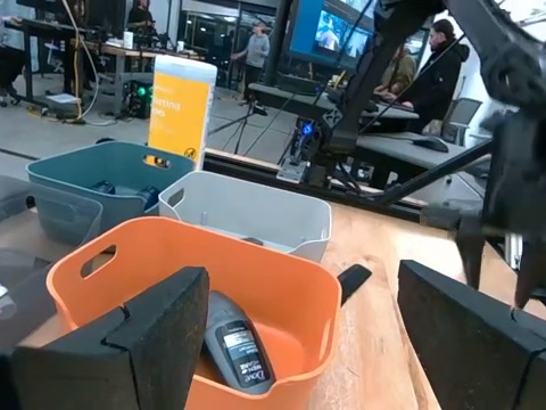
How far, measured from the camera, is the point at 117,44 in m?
3.779

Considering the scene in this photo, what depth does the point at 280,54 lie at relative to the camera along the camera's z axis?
1.271m

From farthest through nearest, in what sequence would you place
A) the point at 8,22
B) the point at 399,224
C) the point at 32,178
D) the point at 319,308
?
1. the point at 8,22
2. the point at 399,224
3. the point at 32,178
4. the point at 319,308

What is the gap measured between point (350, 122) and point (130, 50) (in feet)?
12.327

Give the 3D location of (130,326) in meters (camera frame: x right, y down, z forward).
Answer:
(-0.025, 0.022, 0.065)

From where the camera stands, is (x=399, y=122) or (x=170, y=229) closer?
(x=170, y=229)

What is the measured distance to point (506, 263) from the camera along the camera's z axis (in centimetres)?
64.4

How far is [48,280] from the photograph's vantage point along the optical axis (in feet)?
0.795

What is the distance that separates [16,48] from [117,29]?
1011 mm

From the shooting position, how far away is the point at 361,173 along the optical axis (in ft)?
3.987

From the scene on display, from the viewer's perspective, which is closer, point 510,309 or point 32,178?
point 510,309

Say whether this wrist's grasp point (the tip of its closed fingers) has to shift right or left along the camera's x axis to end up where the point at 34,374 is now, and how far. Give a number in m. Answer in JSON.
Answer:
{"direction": "left", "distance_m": 0.033}

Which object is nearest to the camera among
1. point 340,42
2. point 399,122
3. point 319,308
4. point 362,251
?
point 319,308

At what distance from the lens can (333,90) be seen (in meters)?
1.295

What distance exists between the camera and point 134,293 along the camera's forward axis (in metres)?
0.350

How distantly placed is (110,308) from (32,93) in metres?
4.327

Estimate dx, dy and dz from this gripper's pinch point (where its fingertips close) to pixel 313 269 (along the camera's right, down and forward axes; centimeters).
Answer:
(2.8, 3.8, 22.5)

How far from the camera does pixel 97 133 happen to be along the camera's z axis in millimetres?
3583

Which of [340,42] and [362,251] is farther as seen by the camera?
[340,42]

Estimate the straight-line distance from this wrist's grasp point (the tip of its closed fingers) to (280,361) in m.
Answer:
0.247

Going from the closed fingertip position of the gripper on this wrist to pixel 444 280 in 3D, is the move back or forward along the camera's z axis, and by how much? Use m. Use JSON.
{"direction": "back", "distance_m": 0.020}

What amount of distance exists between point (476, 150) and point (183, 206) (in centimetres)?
54.9

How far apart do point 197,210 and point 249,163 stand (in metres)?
0.339

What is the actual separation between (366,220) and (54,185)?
523 mm

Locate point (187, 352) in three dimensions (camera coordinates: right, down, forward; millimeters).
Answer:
(-20, 34, 84)

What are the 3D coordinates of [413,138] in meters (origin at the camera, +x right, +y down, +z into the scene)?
(0.529, -0.251, 1.394)

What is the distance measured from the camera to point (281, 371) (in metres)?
0.316
